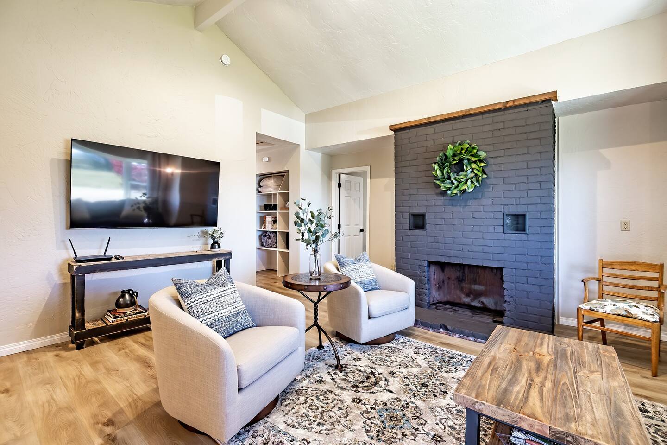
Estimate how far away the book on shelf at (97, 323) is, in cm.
288.9
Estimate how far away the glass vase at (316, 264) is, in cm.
255.9
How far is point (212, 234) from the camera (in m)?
3.949
